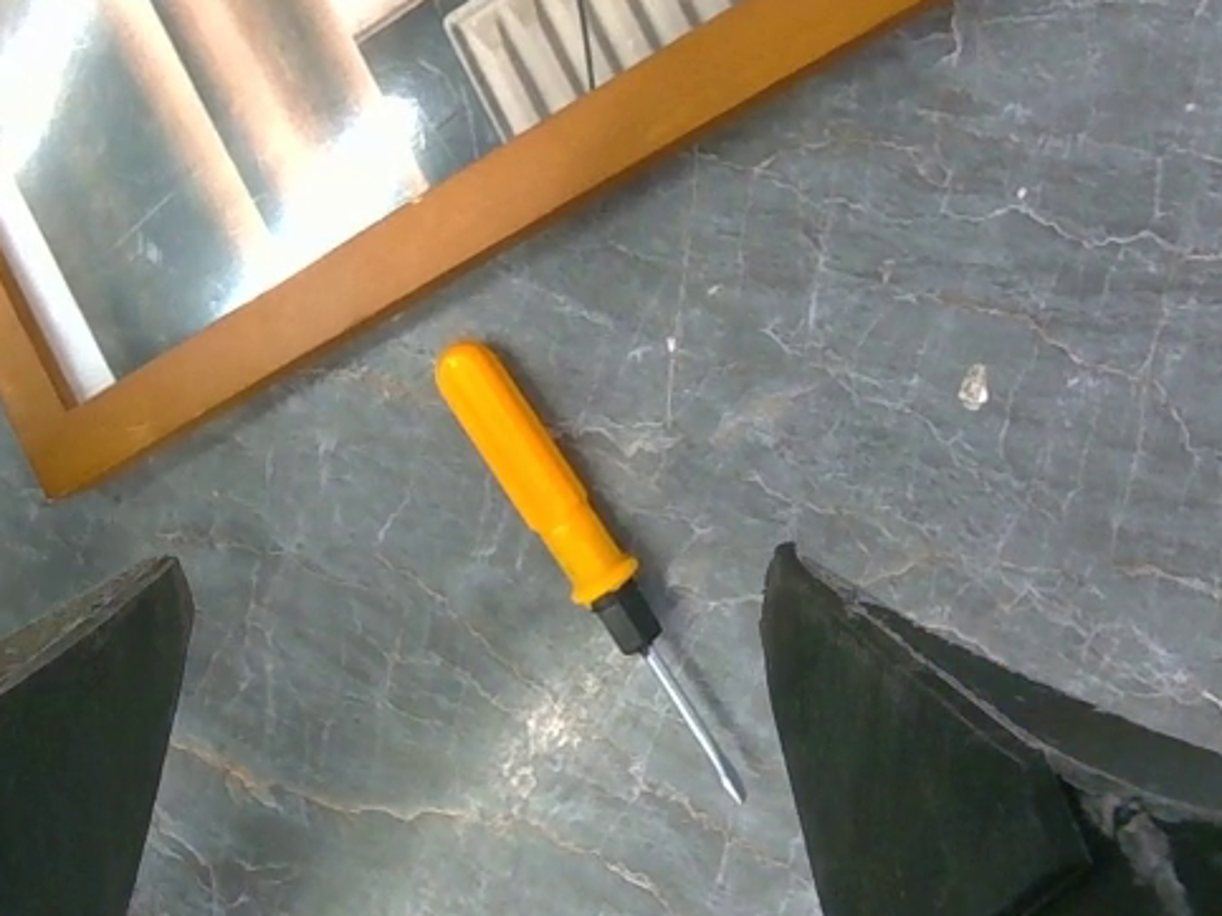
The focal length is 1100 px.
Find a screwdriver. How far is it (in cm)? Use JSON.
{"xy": [476, 388], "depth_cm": 27.5}
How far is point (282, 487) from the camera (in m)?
0.313
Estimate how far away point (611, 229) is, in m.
0.274
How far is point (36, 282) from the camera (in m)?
0.312
